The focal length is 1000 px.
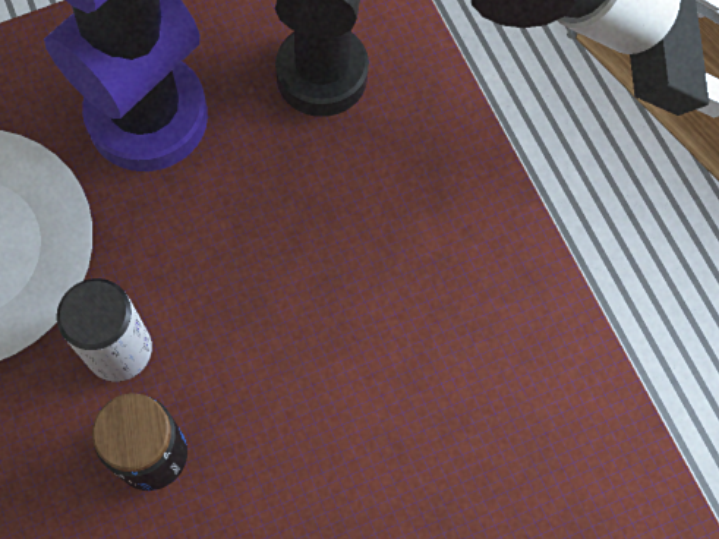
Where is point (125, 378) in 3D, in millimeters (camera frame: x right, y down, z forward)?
(-226, 106, 950)

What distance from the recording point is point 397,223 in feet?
3.374

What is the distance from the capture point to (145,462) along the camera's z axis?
82.0 cm

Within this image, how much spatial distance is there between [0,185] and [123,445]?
1.168ft

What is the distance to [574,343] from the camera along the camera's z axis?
0.991 meters

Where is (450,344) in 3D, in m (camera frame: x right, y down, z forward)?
(0.089, 0.074, 0.986)

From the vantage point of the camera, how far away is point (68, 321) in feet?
2.794

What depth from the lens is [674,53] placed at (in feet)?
2.730

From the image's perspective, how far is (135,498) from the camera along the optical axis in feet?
3.021

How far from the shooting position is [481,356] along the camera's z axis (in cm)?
98.3

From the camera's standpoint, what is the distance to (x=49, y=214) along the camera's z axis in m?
1.008

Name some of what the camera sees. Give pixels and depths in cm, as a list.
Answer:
- jar [139,441]: 82.6 cm
- can [104,328]: 85.1 cm
